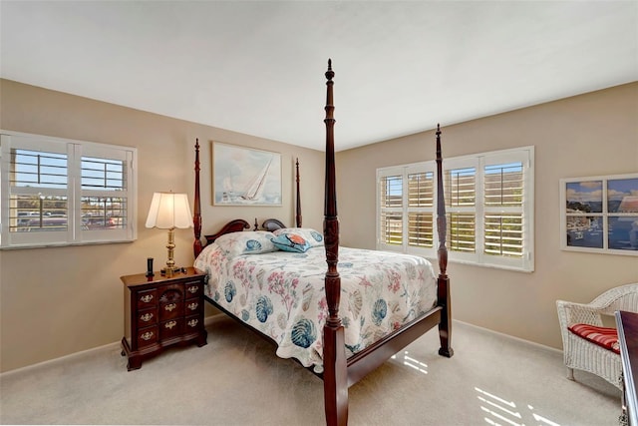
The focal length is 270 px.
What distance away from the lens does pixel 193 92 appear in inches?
95.8

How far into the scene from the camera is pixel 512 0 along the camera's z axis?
4.55 feet

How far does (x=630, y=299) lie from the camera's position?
207 cm

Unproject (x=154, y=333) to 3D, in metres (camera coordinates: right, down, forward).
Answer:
(-1.50, 1.09, 2.40)

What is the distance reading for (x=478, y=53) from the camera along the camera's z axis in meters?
1.82

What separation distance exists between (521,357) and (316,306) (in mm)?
2183

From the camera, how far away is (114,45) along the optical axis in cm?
175

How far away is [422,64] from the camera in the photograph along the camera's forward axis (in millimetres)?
1955

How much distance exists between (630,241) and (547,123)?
1.25 meters

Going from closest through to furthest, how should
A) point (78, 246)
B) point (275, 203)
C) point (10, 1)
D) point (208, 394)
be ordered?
point (10, 1) < point (208, 394) < point (78, 246) < point (275, 203)

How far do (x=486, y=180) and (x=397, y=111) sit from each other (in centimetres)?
131

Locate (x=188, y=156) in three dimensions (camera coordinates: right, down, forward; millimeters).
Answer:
(-1557, -680, 3174)

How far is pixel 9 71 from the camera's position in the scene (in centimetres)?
207

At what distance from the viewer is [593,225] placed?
93.4 inches

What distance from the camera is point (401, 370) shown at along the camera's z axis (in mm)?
2273

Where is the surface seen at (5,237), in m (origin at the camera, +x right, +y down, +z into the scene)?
(-2.58, 0.21, 2.18)

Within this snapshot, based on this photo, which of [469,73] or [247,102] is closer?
[469,73]

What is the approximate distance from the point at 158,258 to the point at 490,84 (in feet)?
12.1

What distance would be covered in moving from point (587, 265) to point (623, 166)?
2.96 feet

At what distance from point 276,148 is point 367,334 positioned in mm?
2991

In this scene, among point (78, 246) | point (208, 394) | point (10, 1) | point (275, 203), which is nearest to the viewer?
point (10, 1)

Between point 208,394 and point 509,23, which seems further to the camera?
point 208,394
